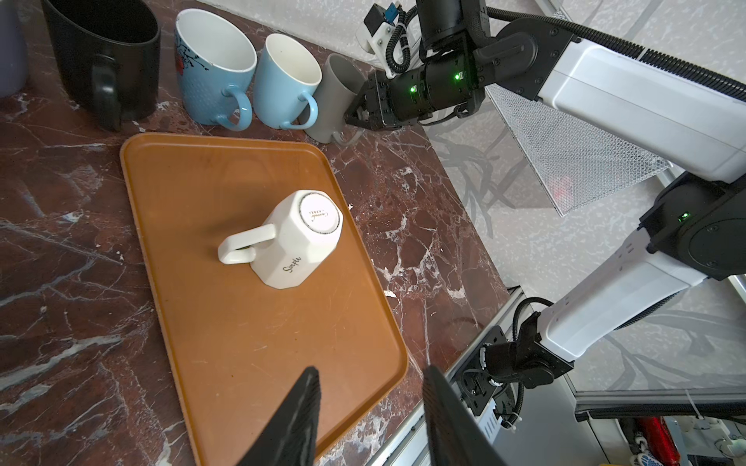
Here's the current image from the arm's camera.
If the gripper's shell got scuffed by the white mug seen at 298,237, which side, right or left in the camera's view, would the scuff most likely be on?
left
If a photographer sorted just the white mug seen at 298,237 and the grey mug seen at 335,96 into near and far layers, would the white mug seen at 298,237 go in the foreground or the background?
the foreground
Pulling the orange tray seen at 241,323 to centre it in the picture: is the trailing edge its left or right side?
left
